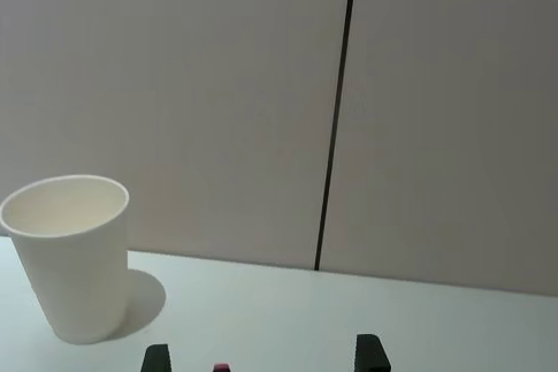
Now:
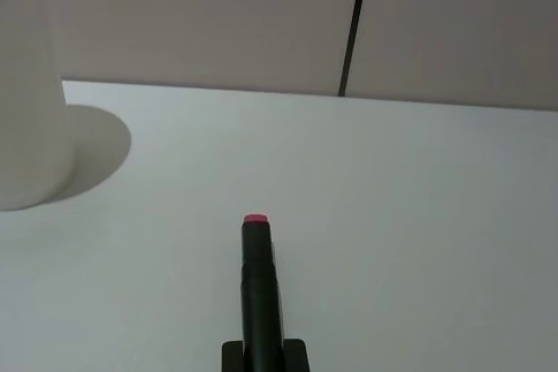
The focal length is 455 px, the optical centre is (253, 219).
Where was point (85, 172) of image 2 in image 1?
[133, 319]
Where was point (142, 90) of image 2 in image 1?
[175, 260]
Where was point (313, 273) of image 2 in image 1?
out of view
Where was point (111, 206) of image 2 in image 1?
[148, 345]
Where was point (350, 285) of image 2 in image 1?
out of view
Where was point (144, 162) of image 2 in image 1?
[173, 315]
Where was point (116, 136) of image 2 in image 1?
[156, 294]
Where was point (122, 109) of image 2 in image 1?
[161, 274]
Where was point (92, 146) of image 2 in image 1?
[139, 301]
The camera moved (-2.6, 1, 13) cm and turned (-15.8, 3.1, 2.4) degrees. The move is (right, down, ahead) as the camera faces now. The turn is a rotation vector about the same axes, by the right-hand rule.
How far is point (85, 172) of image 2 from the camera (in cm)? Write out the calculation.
Same point in image 1: (133, 319)
Lens distortion: small
Without the rotation = (133, 319) rotated by (15.8, -3.1, -2.4) degrees = (111, 198)
Shift in x = 111 - 85 = 26 px
Pixels from centre = 111 - 253 = -142 px
Depth = (focal length · move right - pixels from centre · move ahead) / shift = (455 · (-2.6) - (-142) · 13) / 26 = (-1183 - (-1846)) / 26 = 663 / 26 = 25.5 cm
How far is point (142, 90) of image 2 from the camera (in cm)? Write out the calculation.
Same point in image 1: (175, 260)
Lens distortion: small
Without the rotation = (175, 260) rotated by (15.8, -3.1, -2.4) degrees = (147, 137)
Shift in y = 137 - 90 = 47 px
Pixels from centre = 137 - 219 = -82 px
Depth = (focal length · move down - pixels from centre · move ahead) / shift = (455 · 1 - (-82) · 13) / 47 = (455 - (-1066)) / 47 = 1521 / 47 = 32.4 cm
